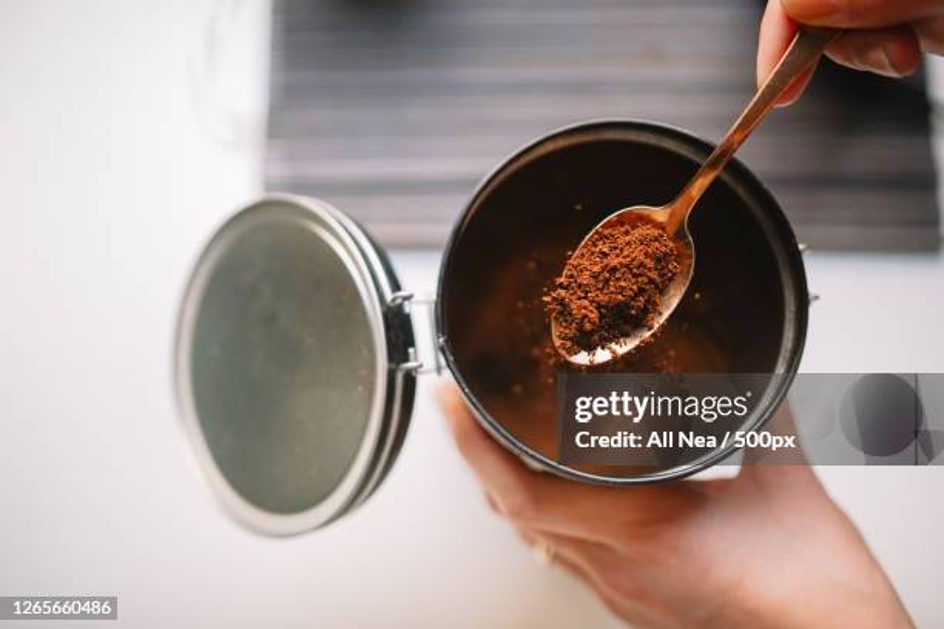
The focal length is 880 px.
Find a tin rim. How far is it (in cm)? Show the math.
Pixel: (741, 187)
Opposite edges: (457, 381), (781, 211)
Apparent size = √((781 - 457)² + (381 - 211)²) = 366 px
Actual size ≈ 10.3 cm
Distance = focal length · actual size / apparent size = 880 · 10.3 / 366 = 24.8 cm
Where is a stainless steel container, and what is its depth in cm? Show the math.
Pixel: (357, 349)
Opposite edges: (181, 395), (792, 233)
Apparent size = √((792 - 181)² + (395 - 233)²) = 632 px
Actual size ≈ 20.2 cm
Distance = focal length · actual size / apparent size = 880 · 20.2 / 632 = 28.1 cm
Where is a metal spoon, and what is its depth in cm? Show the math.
Pixel: (696, 190)
Opposite edges: (585, 366), (813, 30)
Apparent size = √((813 - 585)² + (366 - 30)²) = 406 px
Actual size ≈ 10.9 cm
Distance = focal length · actual size / apparent size = 880 · 10.9 / 406 = 23.6 cm
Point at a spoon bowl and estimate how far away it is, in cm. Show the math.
Pixel: (667, 293)
Opposite edges: (597, 364), (671, 210)
Apparent size = √((671 - 597)² + (364 - 210)²) = 171 px
Actual size ≈ 4.9 cm
Distance = focal length · actual size / apparent size = 880 · 4.9 / 171 = 25.2 cm
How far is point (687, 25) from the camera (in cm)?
36.2
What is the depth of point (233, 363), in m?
0.297
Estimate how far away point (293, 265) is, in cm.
27.9
